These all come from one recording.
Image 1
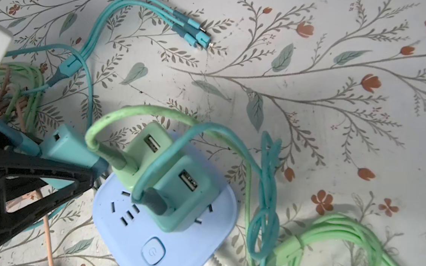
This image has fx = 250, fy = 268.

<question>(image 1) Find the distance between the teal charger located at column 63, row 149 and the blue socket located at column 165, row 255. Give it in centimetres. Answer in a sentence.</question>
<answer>The vector from the teal charger located at column 63, row 149 to the blue socket located at column 165, row 255 has a length of 11 cm.</answer>
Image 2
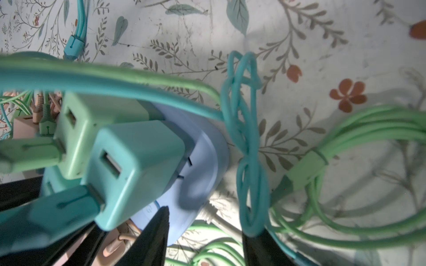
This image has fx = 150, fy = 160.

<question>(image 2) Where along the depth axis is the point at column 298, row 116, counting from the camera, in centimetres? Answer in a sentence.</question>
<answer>The distance from the camera to the point at column 298, row 116 comes out to 10 cm.</answer>
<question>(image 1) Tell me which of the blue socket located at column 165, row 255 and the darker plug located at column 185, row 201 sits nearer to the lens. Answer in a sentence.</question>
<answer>The blue socket located at column 165, row 255 and the darker plug located at column 185, row 201 differ in depth, and the closer of them is the darker plug.</answer>
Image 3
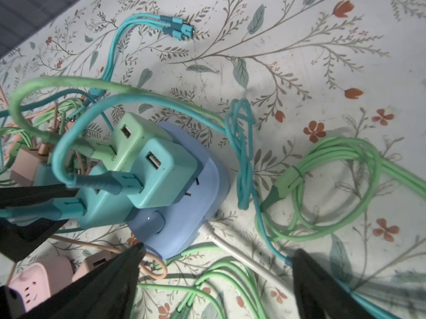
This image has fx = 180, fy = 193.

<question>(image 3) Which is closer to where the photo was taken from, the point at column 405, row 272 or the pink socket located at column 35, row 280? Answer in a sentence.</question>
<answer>Looking at the point at column 405, row 272 and the pink socket located at column 35, row 280, what sits nearer the lens is the point at column 405, row 272.</answer>
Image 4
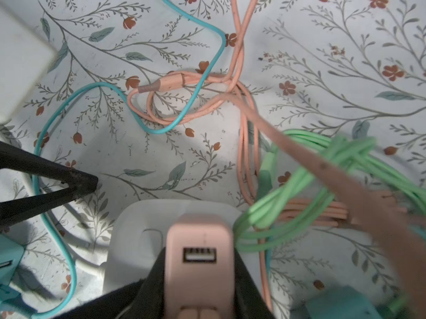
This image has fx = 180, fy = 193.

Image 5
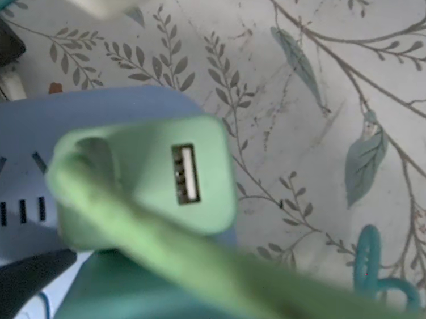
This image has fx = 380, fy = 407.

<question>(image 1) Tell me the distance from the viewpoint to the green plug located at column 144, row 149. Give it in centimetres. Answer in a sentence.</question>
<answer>The green plug located at column 144, row 149 sits 16 cm from the camera.</answer>
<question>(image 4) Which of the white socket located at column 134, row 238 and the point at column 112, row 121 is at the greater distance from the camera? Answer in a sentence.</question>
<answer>Depth comparison of the white socket located at column 134, row 238 and the point at column 112, row 121: the farther is the point at column 112, row 121.</answer>
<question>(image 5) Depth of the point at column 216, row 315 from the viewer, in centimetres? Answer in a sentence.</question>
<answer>The camera is separated from the point at column 216, row 315 by 7 cm.</answer>
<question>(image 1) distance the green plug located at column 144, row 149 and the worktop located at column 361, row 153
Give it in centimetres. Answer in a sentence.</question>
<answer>The distance from the green plug located at column 144, row 149 to the worktop located at column 361, row 153 is 17 cm.</answer>
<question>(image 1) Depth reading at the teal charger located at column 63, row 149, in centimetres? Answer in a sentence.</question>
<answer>Seen from the camera, the teal charger located at column 63, row 149 lies at a depth of 20 cm.</answer>
